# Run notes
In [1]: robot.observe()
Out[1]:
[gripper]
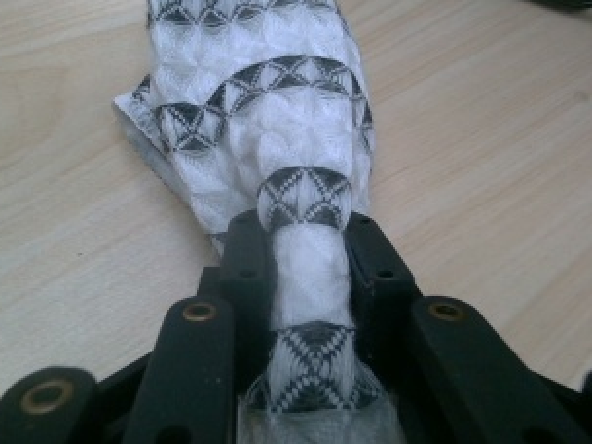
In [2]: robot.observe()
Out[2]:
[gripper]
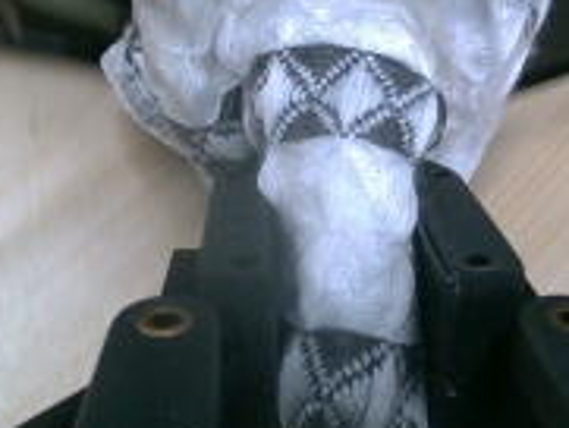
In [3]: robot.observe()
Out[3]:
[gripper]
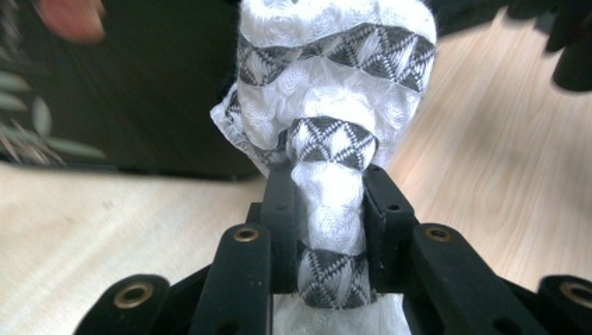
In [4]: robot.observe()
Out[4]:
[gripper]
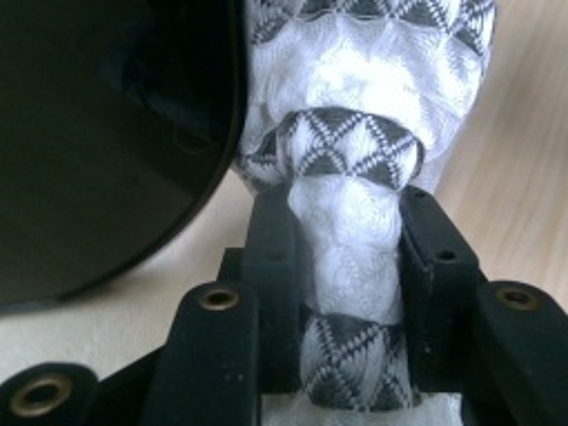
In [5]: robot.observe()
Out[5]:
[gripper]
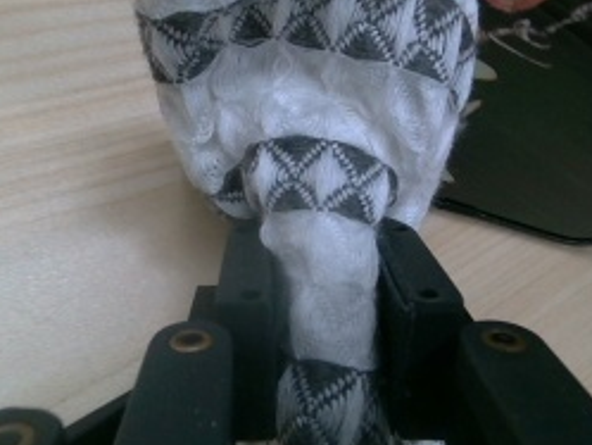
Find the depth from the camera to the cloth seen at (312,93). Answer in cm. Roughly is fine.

8

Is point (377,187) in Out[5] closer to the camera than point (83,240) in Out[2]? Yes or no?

Yes

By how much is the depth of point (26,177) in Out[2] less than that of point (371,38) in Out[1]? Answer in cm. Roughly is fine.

5

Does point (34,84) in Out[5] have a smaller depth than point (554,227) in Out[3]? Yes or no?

Yes

